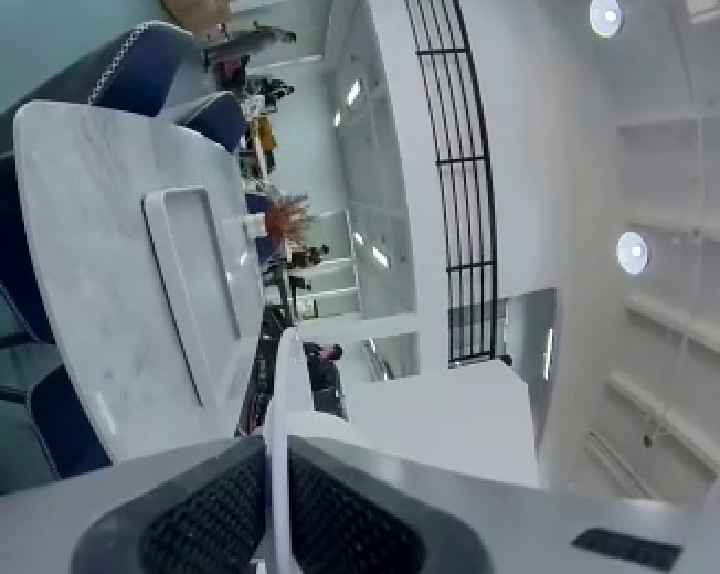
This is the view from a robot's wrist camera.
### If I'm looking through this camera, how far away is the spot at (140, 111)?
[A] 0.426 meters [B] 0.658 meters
[A]

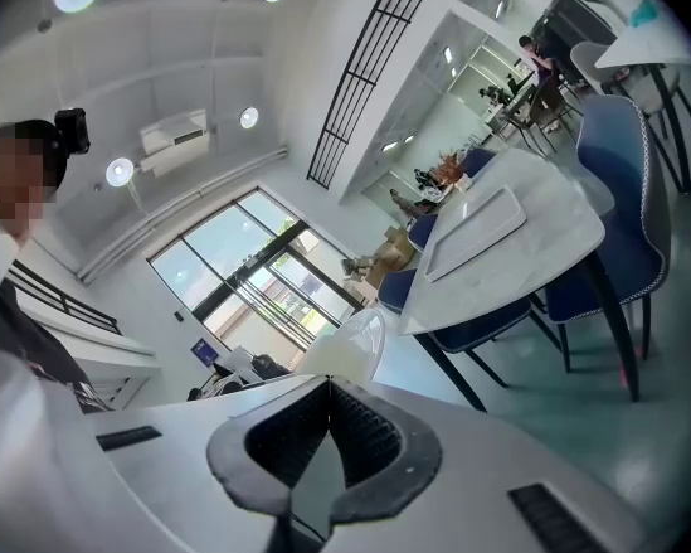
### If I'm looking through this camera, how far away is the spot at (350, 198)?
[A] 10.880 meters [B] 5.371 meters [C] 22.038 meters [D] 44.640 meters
[B]

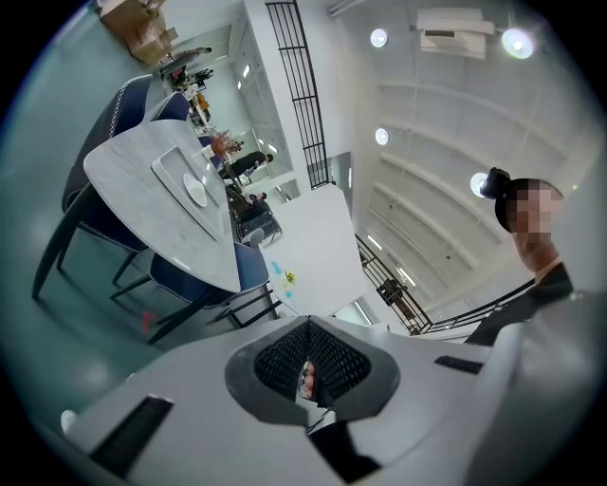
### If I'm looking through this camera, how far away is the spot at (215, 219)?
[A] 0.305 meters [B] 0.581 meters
[B]

